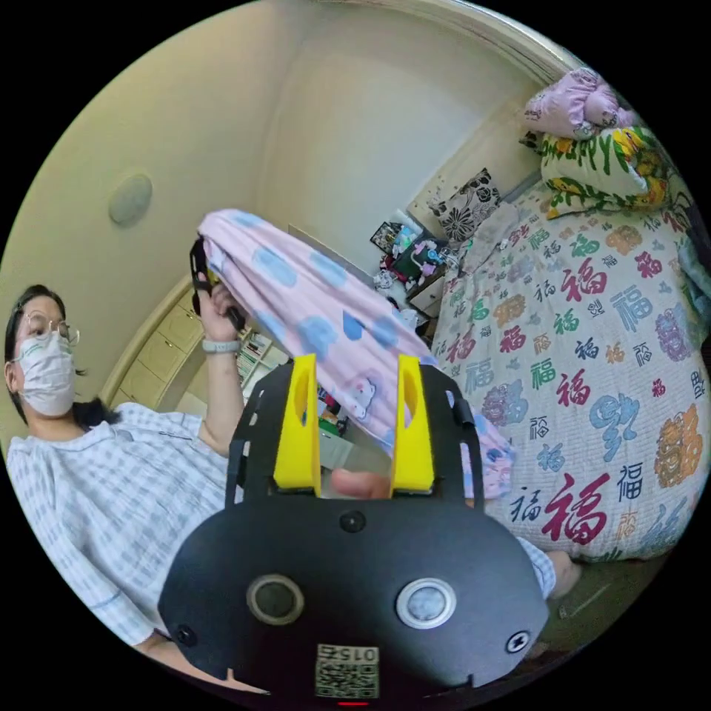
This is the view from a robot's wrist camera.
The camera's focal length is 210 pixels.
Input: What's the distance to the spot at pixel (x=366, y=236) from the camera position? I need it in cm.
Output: ~212.5 centimetres
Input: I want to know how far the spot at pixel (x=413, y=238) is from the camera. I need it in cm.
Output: ~171.9 centimetres
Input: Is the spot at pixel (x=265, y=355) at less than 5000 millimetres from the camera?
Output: yes
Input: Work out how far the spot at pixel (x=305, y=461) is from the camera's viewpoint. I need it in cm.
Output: ~6.4 centimetres
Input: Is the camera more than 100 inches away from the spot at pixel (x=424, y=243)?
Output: no
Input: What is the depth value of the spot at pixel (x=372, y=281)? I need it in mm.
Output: ~2497 millimetres
